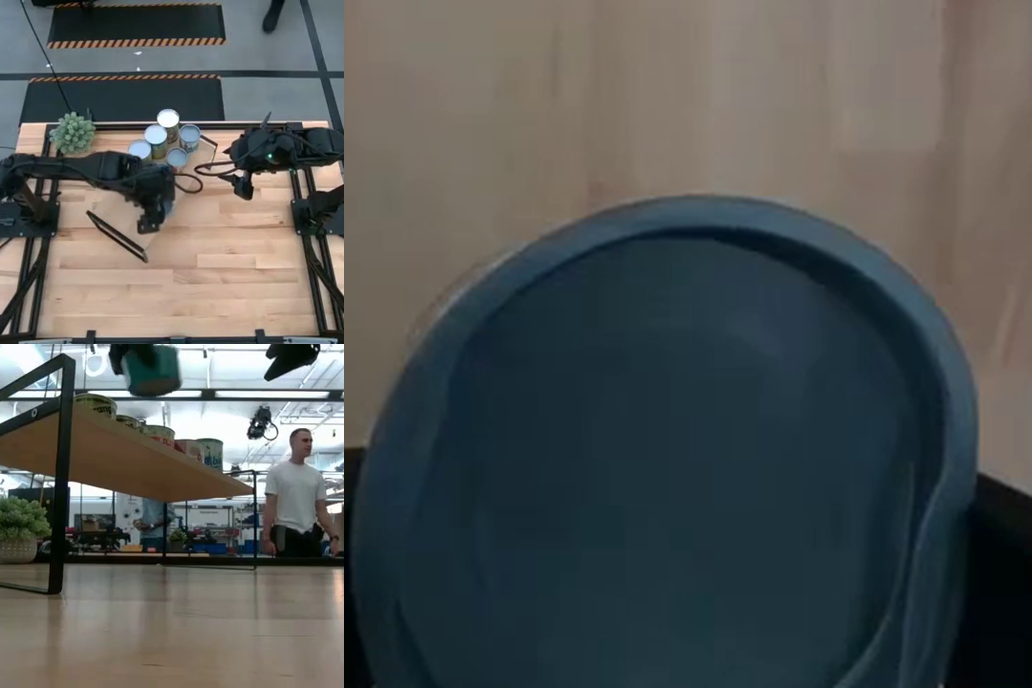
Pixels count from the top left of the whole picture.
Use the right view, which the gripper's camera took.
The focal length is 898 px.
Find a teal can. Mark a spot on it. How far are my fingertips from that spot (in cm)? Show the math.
Where the fingertips would meet: at (671, 504), depth ≈ 11.0 cm
Teal can: at (662, 506), depth ≈ 9.2 cm
Forward = object depth - fingertip depth = 9.2 - 11.0 = -1.8 cm
Right of the fingertips ≈ -0.2 cm
Down from the fingertips ≈ -0.3 cm
Total distance = sqrt(forward^2 + right^2 + down^2) = sqrt((-1.8)^2 + (-0.2)^2 + (-0.3)^2) = 1.8 cm
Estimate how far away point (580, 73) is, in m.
0.34
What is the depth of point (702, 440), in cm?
9.1
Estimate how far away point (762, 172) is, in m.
0.34
